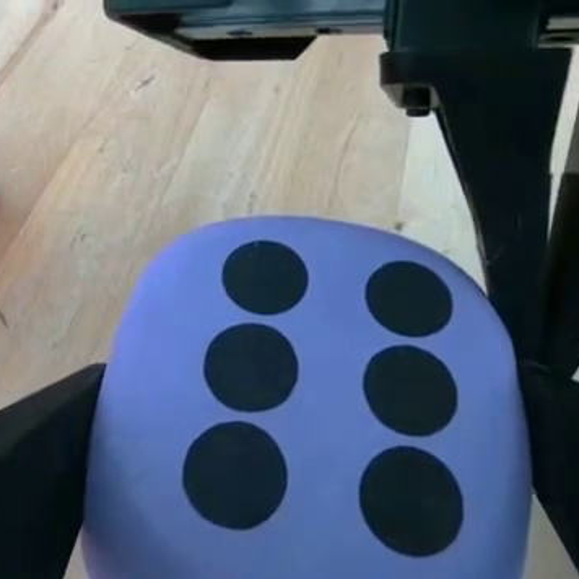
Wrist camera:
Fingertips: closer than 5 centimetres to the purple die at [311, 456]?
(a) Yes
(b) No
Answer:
a
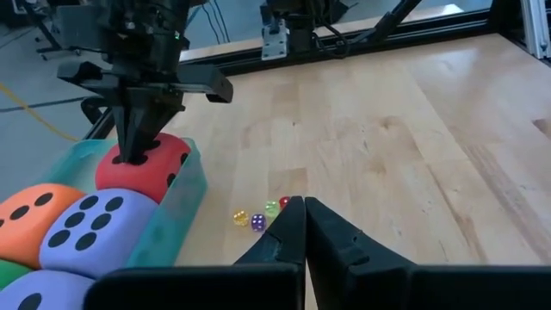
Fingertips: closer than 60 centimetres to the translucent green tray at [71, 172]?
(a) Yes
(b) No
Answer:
a
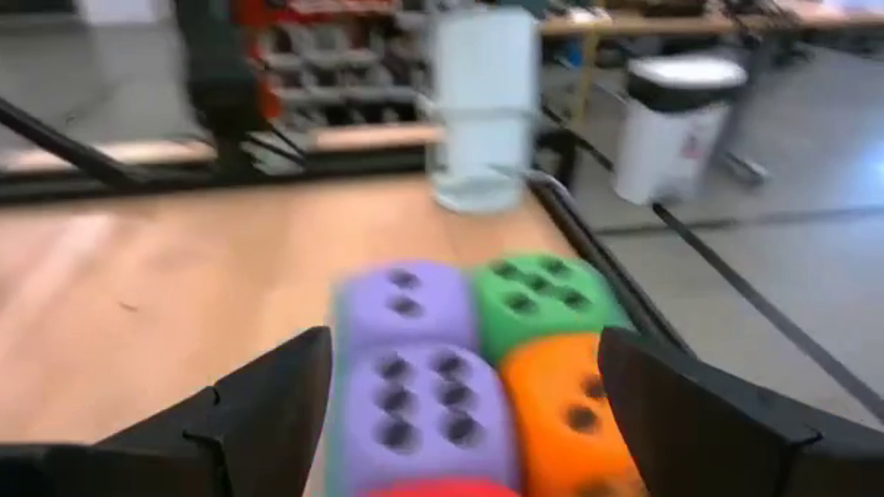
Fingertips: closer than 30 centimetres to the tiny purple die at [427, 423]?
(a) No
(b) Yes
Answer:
b
